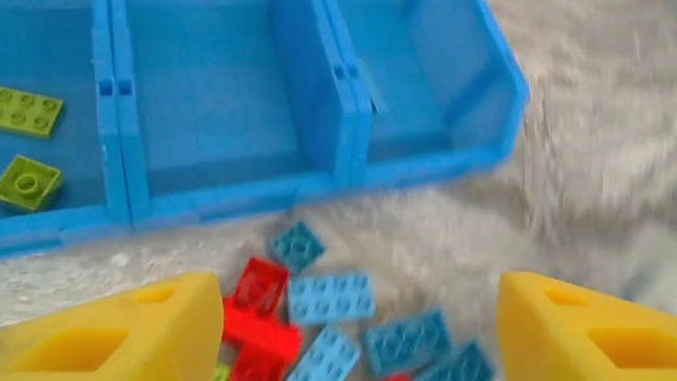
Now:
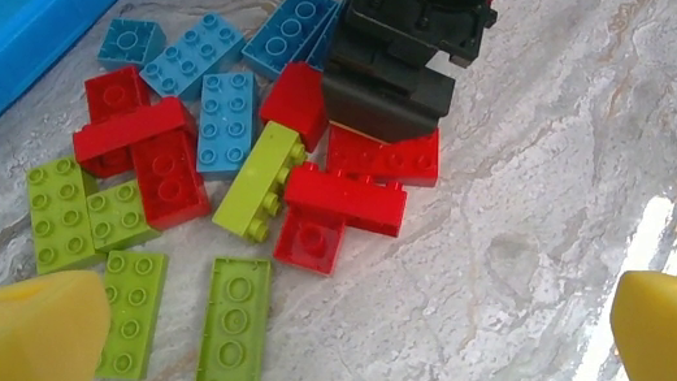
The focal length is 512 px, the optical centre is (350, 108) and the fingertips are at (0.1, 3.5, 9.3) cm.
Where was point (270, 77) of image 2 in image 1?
[370, 371]
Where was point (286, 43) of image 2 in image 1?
[399, 349]
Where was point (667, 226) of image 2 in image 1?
out of view
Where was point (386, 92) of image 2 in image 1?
out of view
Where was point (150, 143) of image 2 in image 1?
[258, 350]
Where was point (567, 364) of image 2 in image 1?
out of view
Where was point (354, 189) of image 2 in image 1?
out of view
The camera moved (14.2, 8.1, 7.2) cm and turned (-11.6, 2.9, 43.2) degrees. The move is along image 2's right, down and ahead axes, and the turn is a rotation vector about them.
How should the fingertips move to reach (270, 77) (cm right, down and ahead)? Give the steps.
Same point in image 1: (370, 371)
Lens distortion: small
Corrected for the turn = (370, 371) rotated by (11.6, -2.9, -43.2) degrees = (472, 190)
Parallax in x = 472 - 270 = 202 px
Pixels from centre = 472 - 350 = 122 px
Depth = (focal length · move right - pixels from centre · move ahead) / parallax = (512 · 14.2 - 122 · 7.2) / 202 = (7270.4 - 878.4) / 202 = 6392 / 202 = 31.6 cm
Right of the camera = (x - centre x) · depth / focal length = (270 - 350) · 31.6 / 512 = -4.9 cm
Down from the camera = (y - centre y) · depth / focal length = (77 - 108) · 31.6 / 512 = -1.9 cm
Offset = (right, down, depth) - fingertips = (-4.9, -1.9, 31.6) - (0.1, 3.5, 9.3) = (-5.0, -5.4, 22.3) cm
Would the fingertips close on that exact spot? no
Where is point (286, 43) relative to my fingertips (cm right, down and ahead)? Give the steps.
Same point in image 1: (399, 349)
Lens distortion: small
Corrected for the turn = (399, 349) rotated by (11.6, -2.9, -43.2) degrees = (479, 158)
Parallax in x = 479 - 286 = 193 px
Pixels from centre = 479 - 350 = 129 px
Depth = (focal length · move right - pixels from centre · move ahead) / parallax = (512 · 14.2 - 129 · 7.2) / 193 = (7270.4 - 928.8) / 193 = 6341.6 / 193 = 32.9 cm
Right of the camera = (x - centre x) · depth / focal length = (286 - 350) · 32.9 / 512 = -4.1 cm
Down from the camera = (y - centre y) · depth / focal length = (43 - 108) · 32.9 / 512 = -4.2 cm
Offset = (right, down, depth) - fingertips = (-4.1, -4.2, 32.9) - (0.1, 3.5, 9.3) = (-4.2, -7.7, 23.6) cm
Would the fingertips close on that exact spot? no
